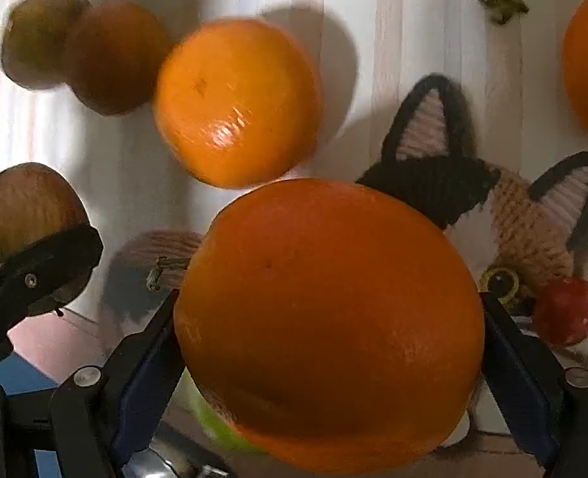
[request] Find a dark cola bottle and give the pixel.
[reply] not in frame
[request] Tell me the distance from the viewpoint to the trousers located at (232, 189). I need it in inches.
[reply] not in the image
